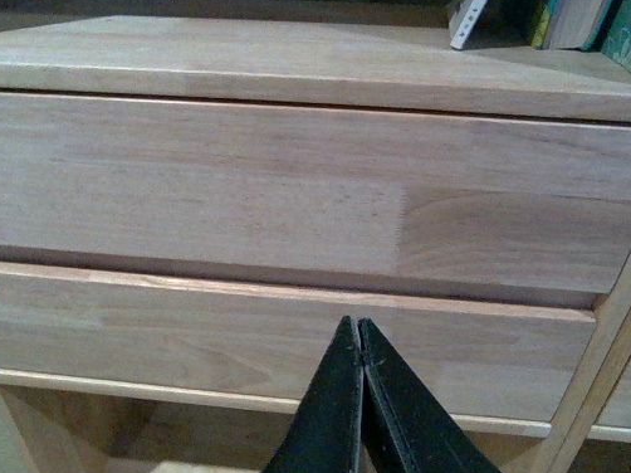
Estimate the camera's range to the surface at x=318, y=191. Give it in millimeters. approximately 352 mm
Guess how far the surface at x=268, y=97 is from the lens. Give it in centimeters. approximately 32.1 cm
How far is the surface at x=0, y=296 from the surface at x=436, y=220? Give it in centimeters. approximately 38.5 cm
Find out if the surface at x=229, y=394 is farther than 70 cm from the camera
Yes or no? no
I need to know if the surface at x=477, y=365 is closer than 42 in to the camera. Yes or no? yes
